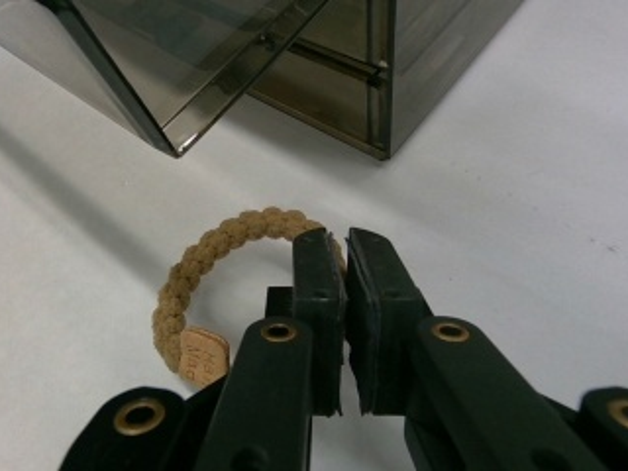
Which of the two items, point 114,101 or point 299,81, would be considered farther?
point 299,81

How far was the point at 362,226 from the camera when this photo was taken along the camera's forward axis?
13.9 cm

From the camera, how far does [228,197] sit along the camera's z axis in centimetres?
15.2

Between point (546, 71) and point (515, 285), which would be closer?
point (515, 285)

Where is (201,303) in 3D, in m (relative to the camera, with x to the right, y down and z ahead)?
(-0.035, 0.021, 0.132)

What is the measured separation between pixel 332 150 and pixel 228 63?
85mm

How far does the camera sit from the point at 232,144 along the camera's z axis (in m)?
0.164

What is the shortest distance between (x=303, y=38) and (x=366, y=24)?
26 mm

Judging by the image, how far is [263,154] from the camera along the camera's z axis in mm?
159

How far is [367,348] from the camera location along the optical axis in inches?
3.07

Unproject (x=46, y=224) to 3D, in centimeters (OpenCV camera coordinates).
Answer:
(-10.2, -0.4, 15.7)

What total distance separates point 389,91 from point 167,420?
10.0 centimetres

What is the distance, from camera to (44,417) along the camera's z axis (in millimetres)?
122

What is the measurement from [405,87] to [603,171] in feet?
0.229

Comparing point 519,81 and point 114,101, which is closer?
point 114,101

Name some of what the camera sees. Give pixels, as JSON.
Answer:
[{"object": "tan braided bracelet", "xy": [199, 269]}]

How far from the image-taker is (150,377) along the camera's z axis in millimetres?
121

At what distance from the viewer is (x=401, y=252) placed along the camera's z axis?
0.436 feet
